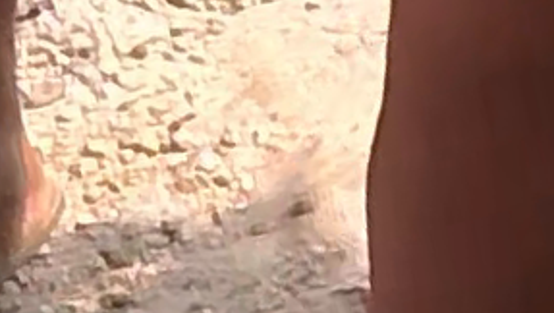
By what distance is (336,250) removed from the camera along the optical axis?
1.00 meters

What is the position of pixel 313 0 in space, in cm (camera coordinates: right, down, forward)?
(3.7, -15.5, 122.6)

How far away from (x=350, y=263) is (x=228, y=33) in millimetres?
303

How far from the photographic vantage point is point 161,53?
3.810 ft

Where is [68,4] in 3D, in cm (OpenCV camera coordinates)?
(-20.1, -14.6, 118.5)

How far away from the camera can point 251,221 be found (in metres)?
1.03

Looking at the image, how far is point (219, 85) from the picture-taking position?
3.743 feet

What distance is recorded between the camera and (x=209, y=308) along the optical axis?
968 millimetres

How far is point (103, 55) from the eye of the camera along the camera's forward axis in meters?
1.15

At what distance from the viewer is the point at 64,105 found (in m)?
1.10

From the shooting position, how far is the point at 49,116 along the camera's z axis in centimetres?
109.3

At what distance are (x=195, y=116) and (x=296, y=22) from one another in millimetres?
166

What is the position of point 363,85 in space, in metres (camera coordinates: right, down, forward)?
(0.081, -0.066, 1.146)

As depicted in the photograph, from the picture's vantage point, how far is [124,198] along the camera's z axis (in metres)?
1.05
